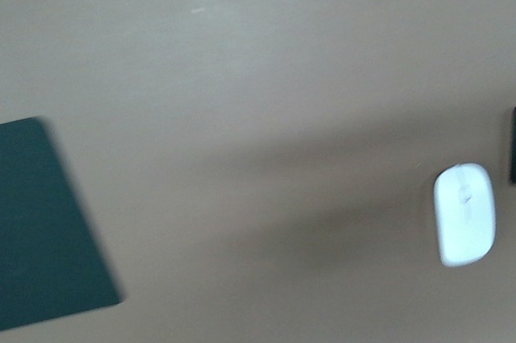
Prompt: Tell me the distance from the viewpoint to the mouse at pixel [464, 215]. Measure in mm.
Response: around 417 mm

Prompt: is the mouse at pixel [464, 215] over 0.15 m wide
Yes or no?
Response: no

